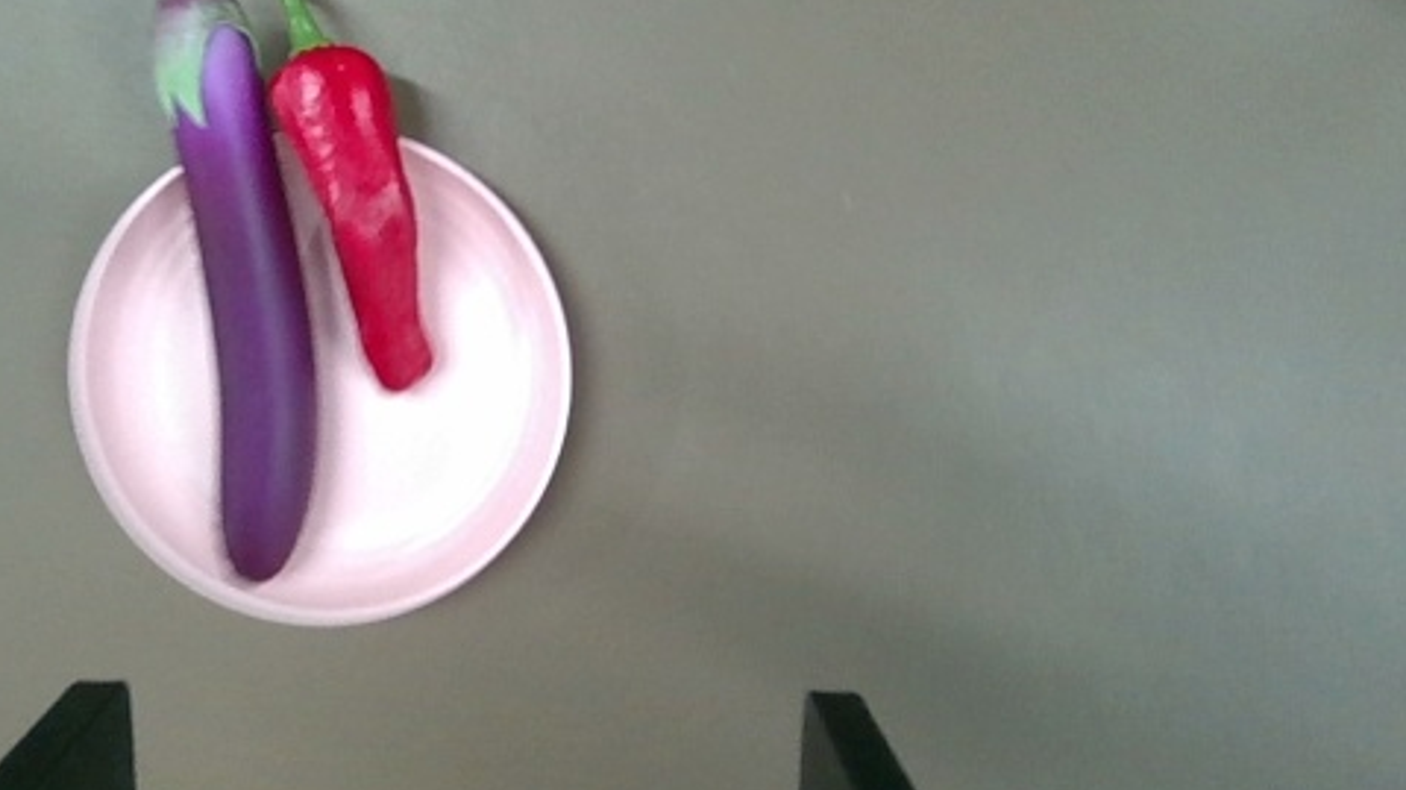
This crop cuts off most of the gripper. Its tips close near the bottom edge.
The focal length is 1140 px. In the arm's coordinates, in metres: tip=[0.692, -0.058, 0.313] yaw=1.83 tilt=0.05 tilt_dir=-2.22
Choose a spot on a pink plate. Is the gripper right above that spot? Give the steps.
Pink plate: at (471, 462)
Where the gripper would land: (540, 450)
Gap right in the image ≈ -0.028 m
Gap up in the image ≈ -0.006 m
Image right, in the arm's axes = (cos(yaw), sin(yaw)) = (cos(1.83), sin(1.83)) = (-0.256, 0.967)
Image up, in the arm's axes = (-sin(yaw), cos(yaw)) = (-0.967, -0.256)
Move = gap right × image right + gap up × image up = -0.028 × (-0.256, 0.967) + (-0.006) × (-0.967, -0.256) = (0.013, -0.026) m
New position = tip + move = (0.692, -0.058) + (0.013, -0.026) = (0.705, -0.084) m
Length of the move = √(0.013² + (-0.026)²) = 0.029 m
Lined up (within 0.02 m)? 0.029 ≥ 0.02, so no
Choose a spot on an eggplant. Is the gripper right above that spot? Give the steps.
Eggplant: at (253, 318)
Where the gripper would land: (540, 450)
Gap right in the image ≈ -0.103 m
Gap up in the image ≈ 0.055 m
Image right, in the arm's axes = (cos(yaw), sin(yaw)) = (cos(1.83), sin(1.83)) = (-0.256, 0.967)
Image up, in the arm's axes = (-sin(yaw), cos(yaw)) = (-0.967, -0.256)
Move = gap right × image right + gap up × image up = -0.103 × (-0.256, 0.967) + 0.055 × (-0.967, -0.256) = (-0.027, -0.114) m
New position = tip + move = (0.692, -0.058) + (-0.027, -0.114) = (0.665, -0.172) m
Length of the move = √((-0.027)² + (-0.114)²) = 0.117 m
Lined up (within 0.02 m)? 0.117 ≥ 0.02, so no
